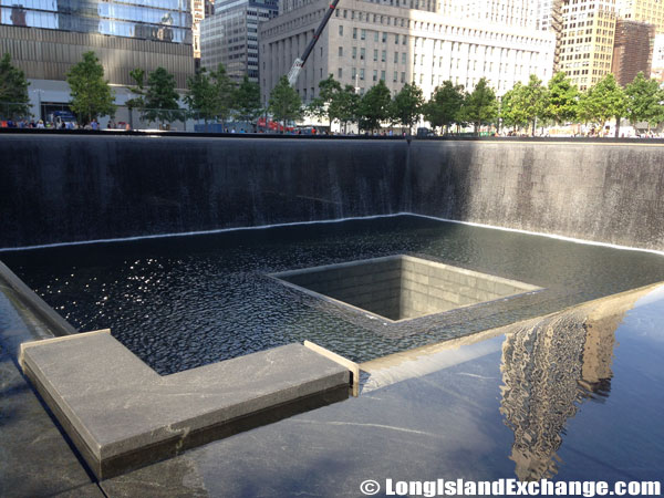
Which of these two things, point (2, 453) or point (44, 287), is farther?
point (44, 287)

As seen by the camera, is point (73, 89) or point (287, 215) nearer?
point (287, 215)

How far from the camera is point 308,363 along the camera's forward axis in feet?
18.7

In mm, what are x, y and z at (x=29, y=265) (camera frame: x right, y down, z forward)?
(-8078, 428, 15617)

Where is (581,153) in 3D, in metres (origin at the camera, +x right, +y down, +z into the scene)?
(9.21, -3.53, 21.59)

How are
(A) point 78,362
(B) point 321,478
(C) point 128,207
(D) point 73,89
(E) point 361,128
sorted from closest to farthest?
(B) point 321,478 → (A) point 78,362 → (C) point 128,207 → (D) point 73,89 → (E) point 361,128

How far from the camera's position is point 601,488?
4113 millimetres

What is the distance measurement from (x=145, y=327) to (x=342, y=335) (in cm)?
360

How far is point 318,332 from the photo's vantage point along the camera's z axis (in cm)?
1052

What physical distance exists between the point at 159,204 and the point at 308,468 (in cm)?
1804

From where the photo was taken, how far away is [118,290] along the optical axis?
1310 cm

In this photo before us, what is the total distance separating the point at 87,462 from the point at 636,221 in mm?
19547

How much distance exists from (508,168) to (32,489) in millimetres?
22773

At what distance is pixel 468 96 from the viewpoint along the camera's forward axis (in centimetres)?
4988

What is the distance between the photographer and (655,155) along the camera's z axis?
19469 mm

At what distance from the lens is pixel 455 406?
519 centimetres

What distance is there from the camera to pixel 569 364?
6223 mm

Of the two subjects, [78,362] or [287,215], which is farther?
[287,215]

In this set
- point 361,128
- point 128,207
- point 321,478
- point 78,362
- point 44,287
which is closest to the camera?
point 321,478

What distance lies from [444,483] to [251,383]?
6.25ft

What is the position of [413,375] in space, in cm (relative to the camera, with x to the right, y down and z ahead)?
(82, 127, 588)

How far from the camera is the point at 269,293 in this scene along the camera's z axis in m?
13.1

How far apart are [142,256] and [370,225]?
10.1 metres
